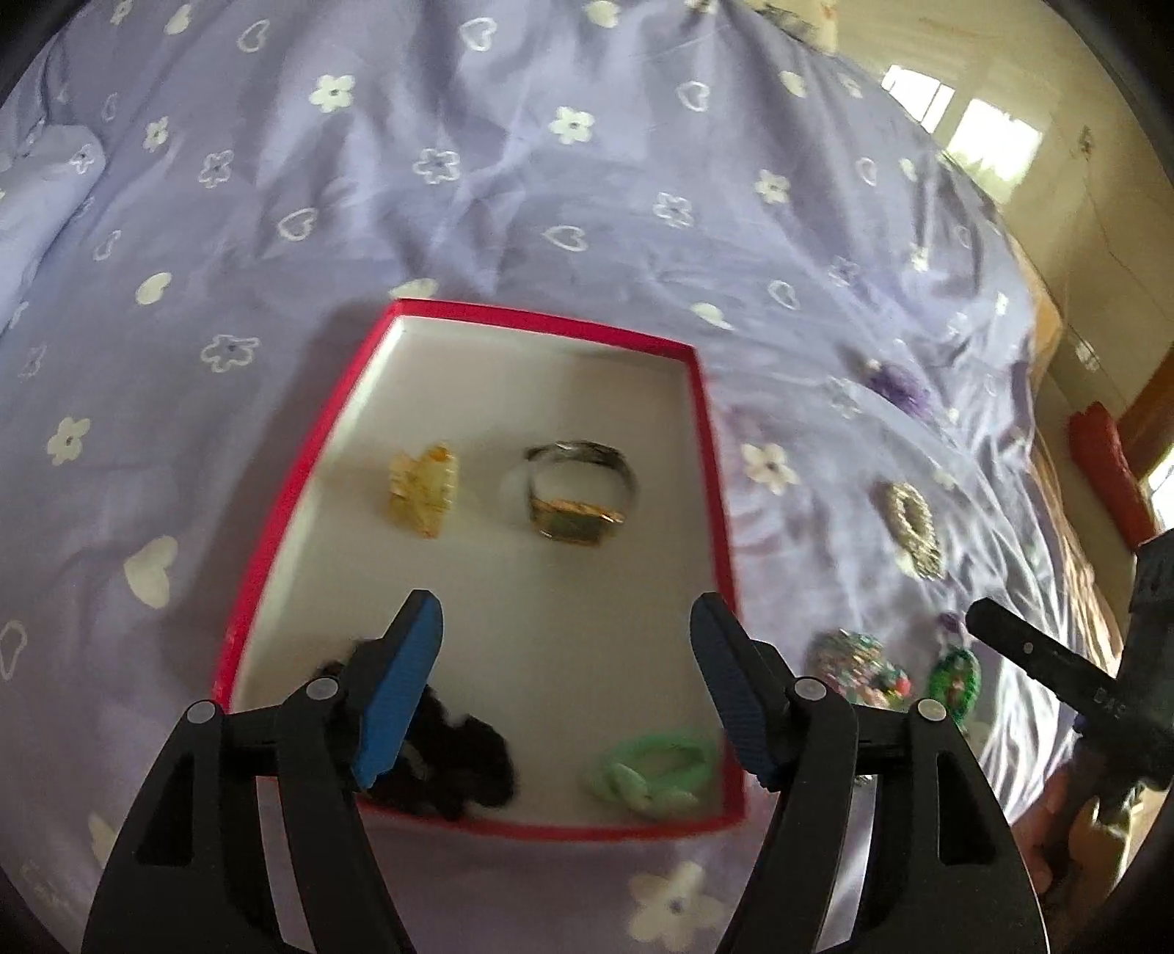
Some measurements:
**Question:** Find the yellow hair clip. Give the pixel, then the depth in centimeters. Write "N/A" for anything that's not in the picture.
**Answer:** [422, 487], 20.4 centimetres

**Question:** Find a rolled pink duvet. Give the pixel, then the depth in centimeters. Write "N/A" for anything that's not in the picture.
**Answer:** N/A

**Question:** Locate the red box and estimate the distance from the camera (centimeters). Write "N/A" for anything that's not in the picture.
**Answer:** [344, 434], 23.4 centimetres

